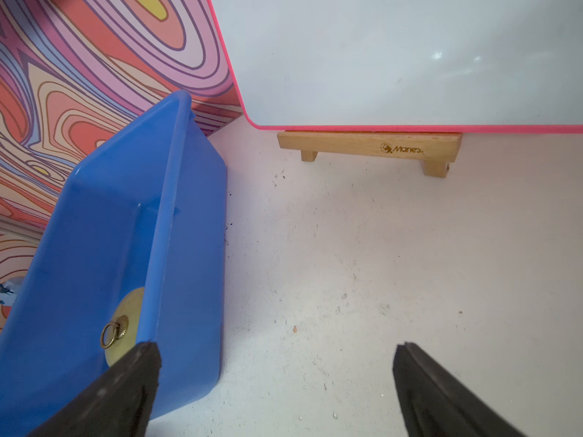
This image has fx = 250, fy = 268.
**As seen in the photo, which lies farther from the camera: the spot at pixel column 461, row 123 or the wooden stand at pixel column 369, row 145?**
wooden stand at pixel column 369, row 145

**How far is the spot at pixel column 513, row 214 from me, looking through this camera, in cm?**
22.3

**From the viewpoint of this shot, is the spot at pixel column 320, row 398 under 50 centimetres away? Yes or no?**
yes

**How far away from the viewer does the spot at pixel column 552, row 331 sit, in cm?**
18.5

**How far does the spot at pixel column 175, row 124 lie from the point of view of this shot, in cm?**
31.0

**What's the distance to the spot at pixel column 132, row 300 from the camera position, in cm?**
26.1

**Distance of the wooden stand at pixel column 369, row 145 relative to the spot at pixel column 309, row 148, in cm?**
7.5

